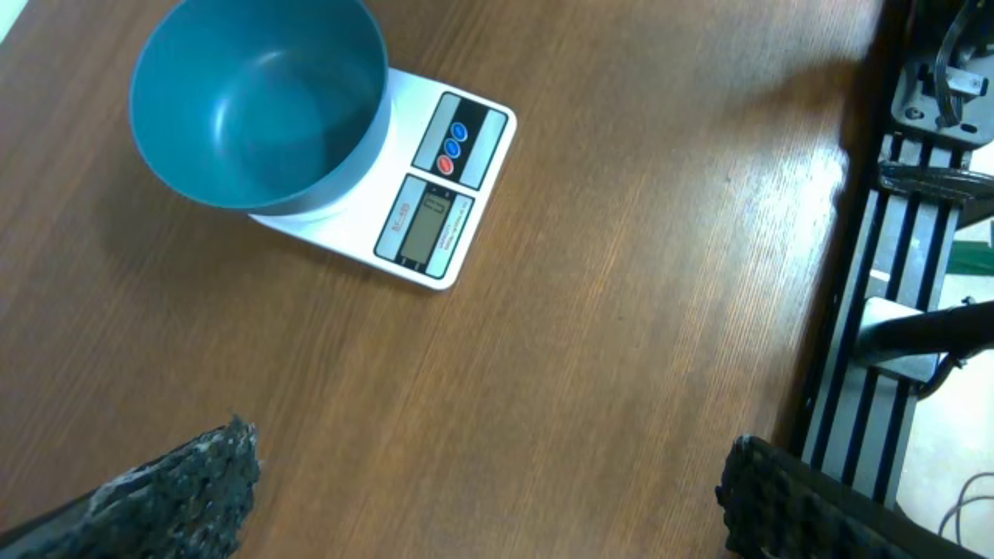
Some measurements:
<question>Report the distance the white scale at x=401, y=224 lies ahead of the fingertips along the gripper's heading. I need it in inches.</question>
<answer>11.2 in.</answer>
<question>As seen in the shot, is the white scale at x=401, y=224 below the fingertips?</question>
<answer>No.</answer>
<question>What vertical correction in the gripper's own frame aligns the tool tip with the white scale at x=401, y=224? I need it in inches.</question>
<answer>2.2 in down.</answer>
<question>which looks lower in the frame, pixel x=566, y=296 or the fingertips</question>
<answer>The fingertips.</answer>
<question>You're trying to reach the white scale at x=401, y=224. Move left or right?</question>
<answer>Left.</answer>
